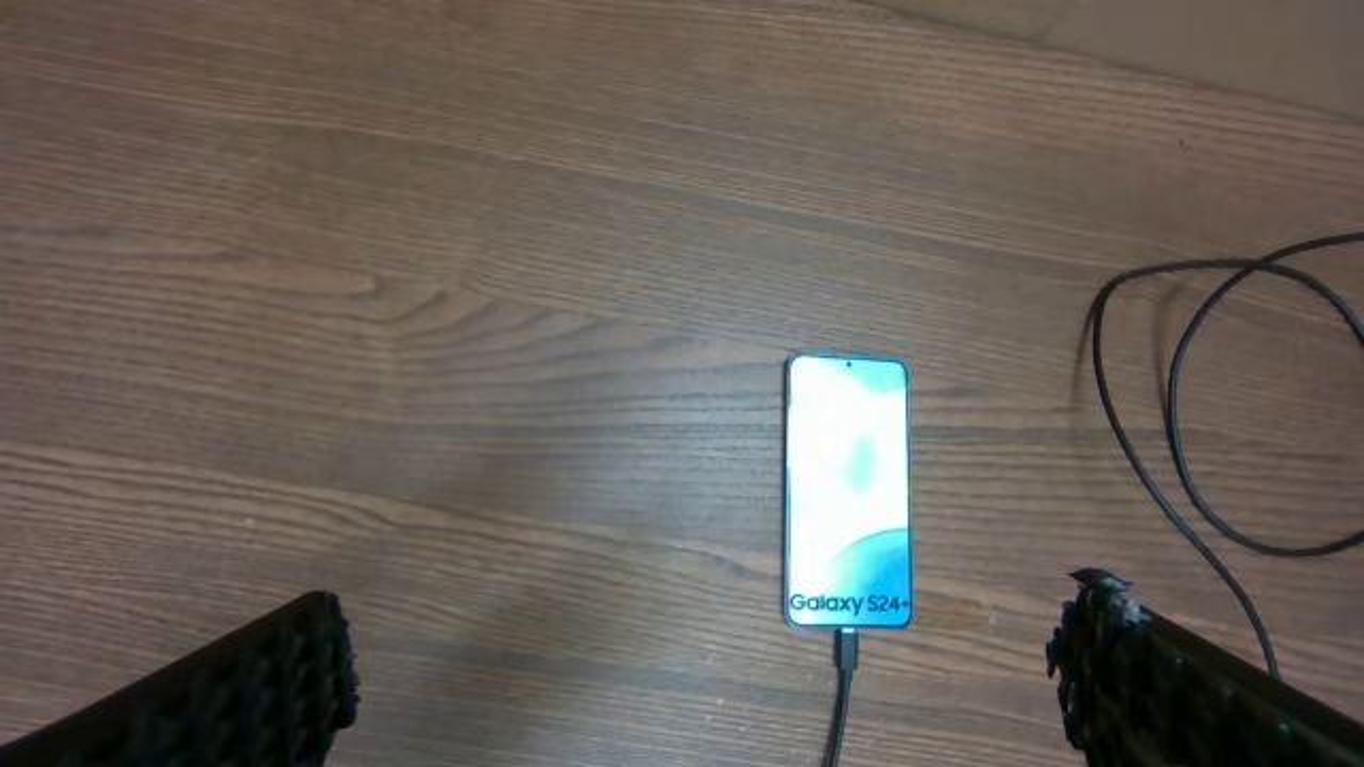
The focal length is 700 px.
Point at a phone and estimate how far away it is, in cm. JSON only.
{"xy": [849, 540], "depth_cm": 39.9}
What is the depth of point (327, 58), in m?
0.415
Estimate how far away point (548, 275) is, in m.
0.410
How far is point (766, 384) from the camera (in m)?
0.417
